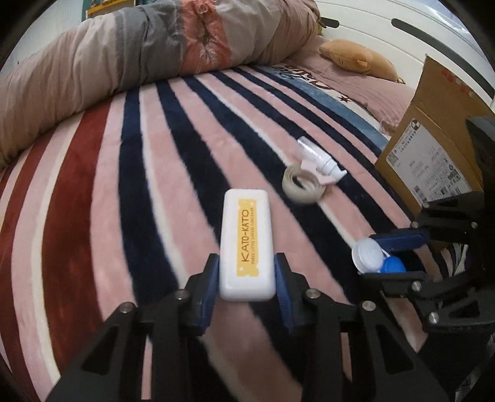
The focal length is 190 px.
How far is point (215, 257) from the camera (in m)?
0.113
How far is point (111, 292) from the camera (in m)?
0.101
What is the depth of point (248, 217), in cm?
13.2
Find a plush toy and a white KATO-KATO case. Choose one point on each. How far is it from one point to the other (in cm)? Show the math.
Plush toy: at (359, 64), depth ~ 31.2 cm
White KATO-KATO case: at (246, 245), depth ~ 11.9 cm
Offset across the image ~ 48.7 cm
Depth offset = 31.2 - 11.9 = 19.3 cm
Total distance = sqrt(offset across the image**2 + depth offset**2) = sqrt(48.7**2 + 19.3**2) = 52.4 cm
